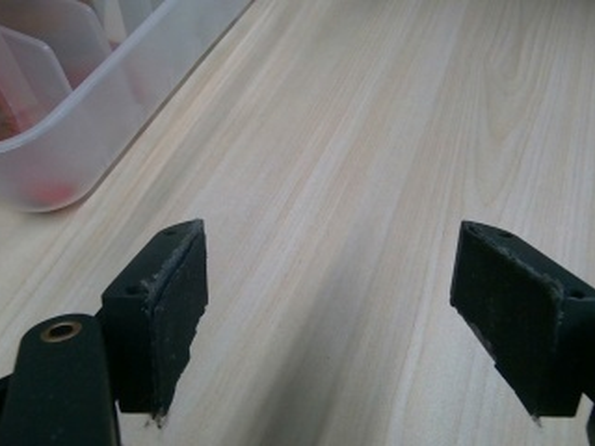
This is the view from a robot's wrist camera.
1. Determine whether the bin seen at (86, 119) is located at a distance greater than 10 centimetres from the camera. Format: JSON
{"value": true}
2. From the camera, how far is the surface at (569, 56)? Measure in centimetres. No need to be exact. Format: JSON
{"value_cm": 25}
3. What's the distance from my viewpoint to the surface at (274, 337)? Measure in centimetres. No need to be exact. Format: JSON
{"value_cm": 15}
